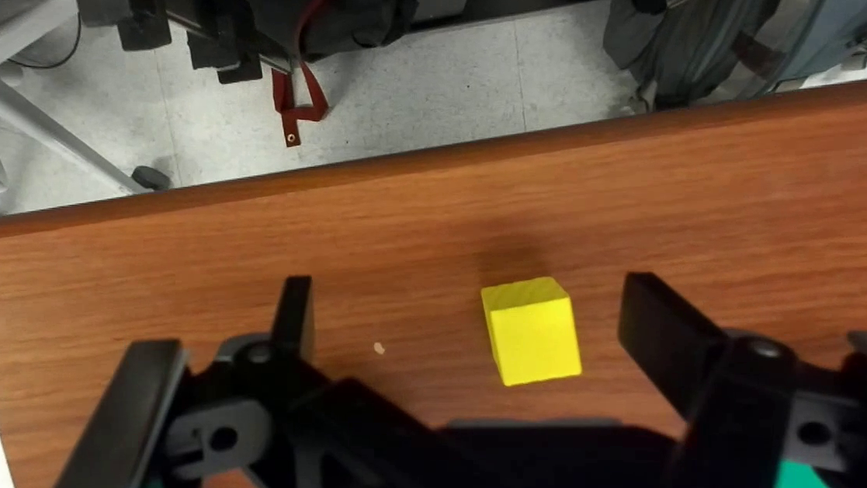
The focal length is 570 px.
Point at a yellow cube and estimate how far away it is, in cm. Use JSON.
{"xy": [537, 339], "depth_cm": 21.0}
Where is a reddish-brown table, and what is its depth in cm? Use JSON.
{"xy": [383, 238], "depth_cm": 23.7}
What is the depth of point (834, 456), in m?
0.114
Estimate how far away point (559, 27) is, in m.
0.912
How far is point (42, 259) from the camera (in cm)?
25.3
